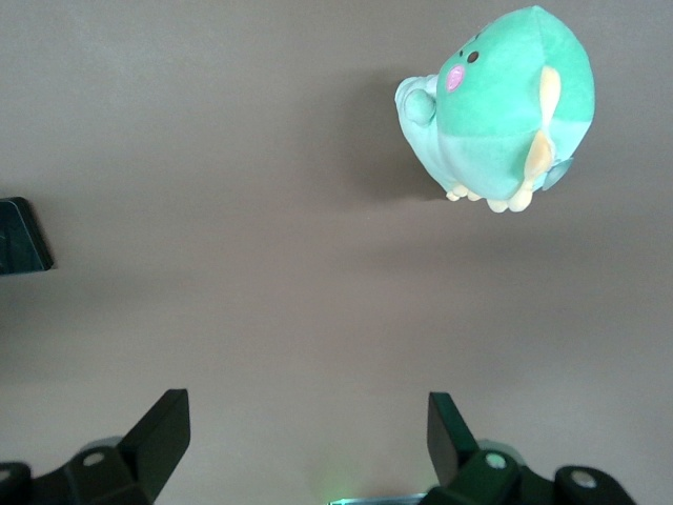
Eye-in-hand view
Question: what is distance between the phone seen at (19,235) and the point at (233,97)
I need it in inches. Round it.
Answer: 11 in.

Question: How far back from the lens is the phone seen at (19,235) (inches)? Round it.
Answer: 17 in.

Question: camera to the point at (635,277) distance pls
I need it in inches. Round it.
Answer: 20 in.

Question: Taking depth into account, what's the distance between the point at (649,177) and the point at (176,102) (inches)? Round it.
Answer: 21 in.

Question: Taking 30 in as the threshold, is the point at (211,75) beyond it from the camera? (yes/no)
Answer: No.

Question: Could you tell me how far apart the point at (635,277) and the point at (88,395) really are (inches)? Round it.
Answer: 29 in.

Question: The point at (549,89) further away than the point at (176,102)? (yes/no)
Answer: No.

Question: Using depth, how far is the point at (549,89) from the point at (211,75) (inches)? Round it.
Answer: 12 in.

